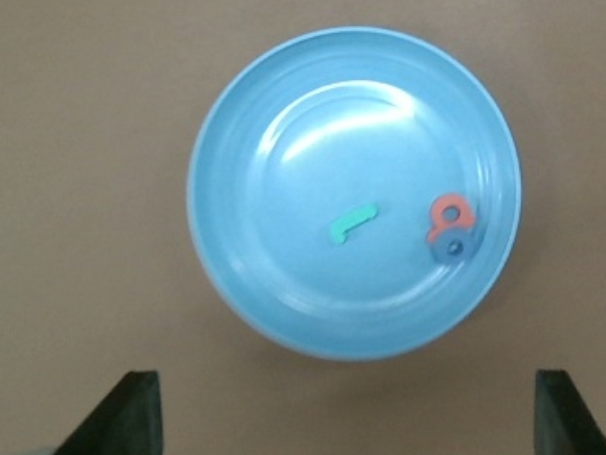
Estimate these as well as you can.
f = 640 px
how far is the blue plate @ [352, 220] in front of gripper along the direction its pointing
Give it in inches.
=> 8.9
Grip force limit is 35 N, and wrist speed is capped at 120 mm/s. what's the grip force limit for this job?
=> The grip force limit is 35 N.
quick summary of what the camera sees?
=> A round blue plate sits on a plain brown surface with a few small colored pieces on it, including a green one shaped like a 1, and two dark gripper fingers show at the bottom corners.
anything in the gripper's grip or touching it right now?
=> No, nothing
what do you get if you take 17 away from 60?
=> 60 minus 17 is 43.
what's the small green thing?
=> It's a small piece shaped like the number 1.
